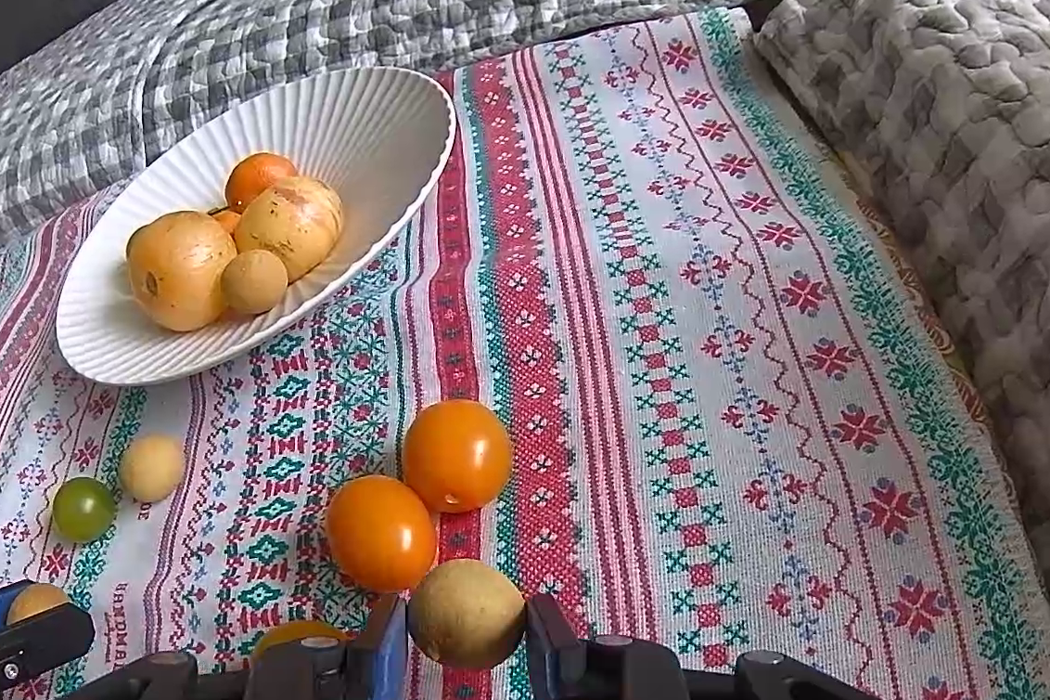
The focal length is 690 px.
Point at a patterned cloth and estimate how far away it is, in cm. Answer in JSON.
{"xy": [750, 452], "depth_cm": 18.8}
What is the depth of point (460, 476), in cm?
19.7
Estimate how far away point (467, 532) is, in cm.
20.6
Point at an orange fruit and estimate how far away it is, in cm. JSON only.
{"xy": [256, 171], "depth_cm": 30.1}
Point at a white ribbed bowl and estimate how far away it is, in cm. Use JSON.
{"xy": [375, 134], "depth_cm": 30.8}
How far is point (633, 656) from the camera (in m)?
0.093
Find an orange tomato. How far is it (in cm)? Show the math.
Pixel: (379, 527)
Edge pixels: (327, 541), (432, 525)
Span in pixels = √((432 − 327)² + (541 − 525)²) = 106 px
Actual span ≈ 3.1 cm
Distance from the camera = focal length × actual span / span in pixels = 690 × 3.1 / 106 = 20.2 cm
